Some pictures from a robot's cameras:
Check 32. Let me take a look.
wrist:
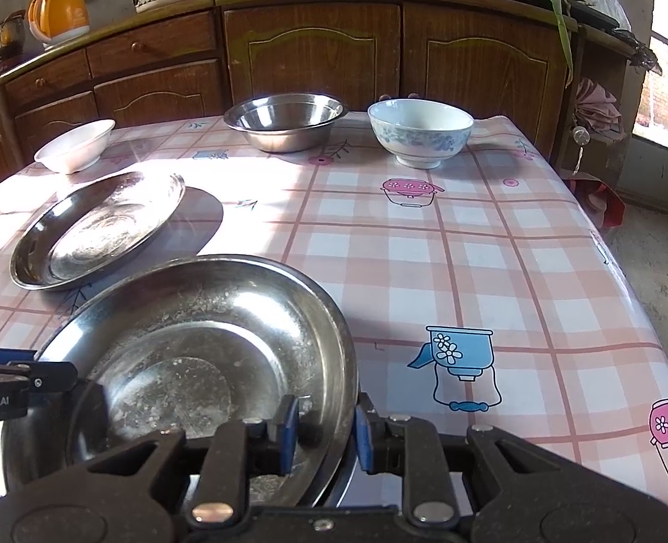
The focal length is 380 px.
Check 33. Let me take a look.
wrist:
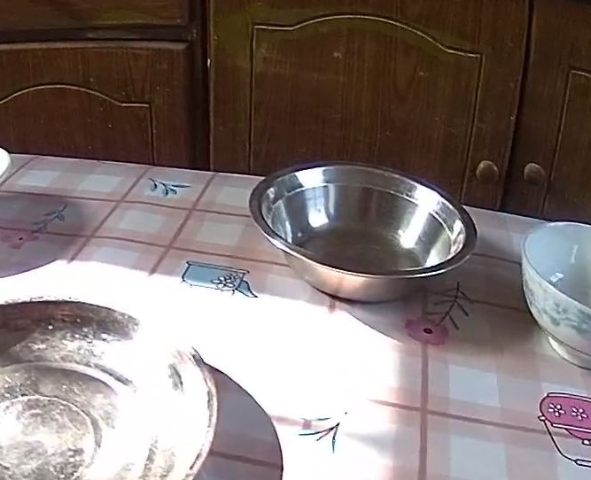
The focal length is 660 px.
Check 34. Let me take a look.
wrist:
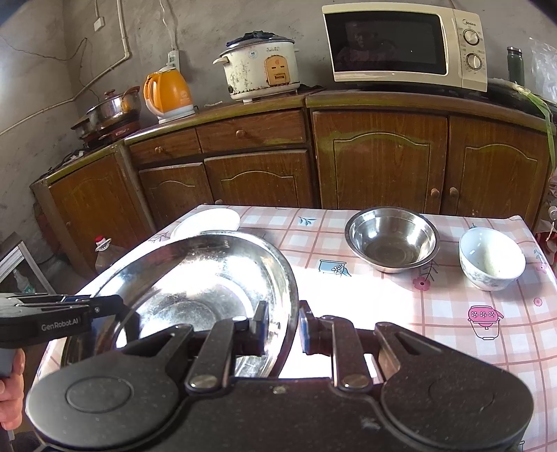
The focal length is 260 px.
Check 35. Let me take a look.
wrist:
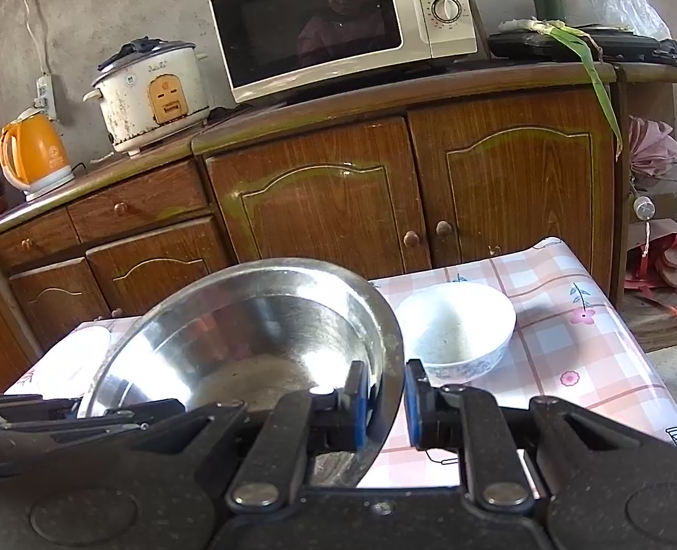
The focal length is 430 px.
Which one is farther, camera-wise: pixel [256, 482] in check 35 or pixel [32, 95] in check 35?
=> pixel [32, 95] in check 35
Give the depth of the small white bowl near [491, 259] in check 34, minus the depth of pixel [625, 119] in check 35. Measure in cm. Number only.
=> -26.0
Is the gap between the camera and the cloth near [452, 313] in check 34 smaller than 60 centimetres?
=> Yes.
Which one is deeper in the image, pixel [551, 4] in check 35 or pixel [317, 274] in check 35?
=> pixel [551, 4] in check 35
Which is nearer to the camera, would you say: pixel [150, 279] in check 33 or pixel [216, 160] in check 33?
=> pixel [150, 279] in check 33
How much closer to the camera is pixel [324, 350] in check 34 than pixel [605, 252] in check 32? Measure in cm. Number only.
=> 20.6
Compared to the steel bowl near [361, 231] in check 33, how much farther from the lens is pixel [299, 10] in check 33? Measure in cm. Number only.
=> 21.0
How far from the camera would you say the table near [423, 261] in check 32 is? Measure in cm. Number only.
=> 30.7
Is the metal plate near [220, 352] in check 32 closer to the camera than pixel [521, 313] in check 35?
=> Yes.
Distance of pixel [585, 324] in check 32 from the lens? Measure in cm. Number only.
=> 24.3
